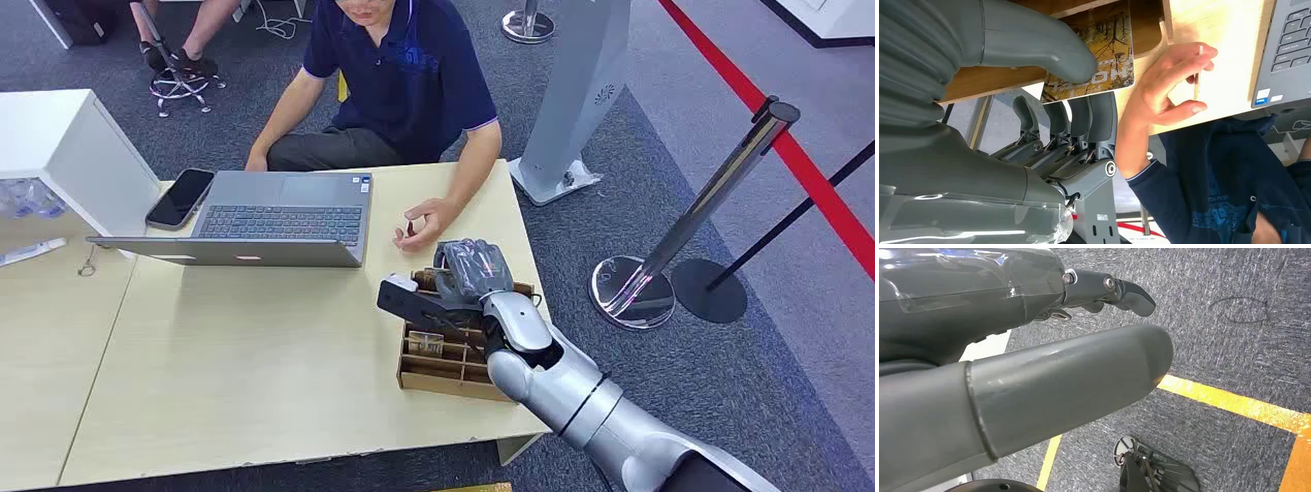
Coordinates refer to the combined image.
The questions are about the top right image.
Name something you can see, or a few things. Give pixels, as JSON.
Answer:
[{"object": "card", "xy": [1104, 55]}]

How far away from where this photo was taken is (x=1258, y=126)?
1.941 feet
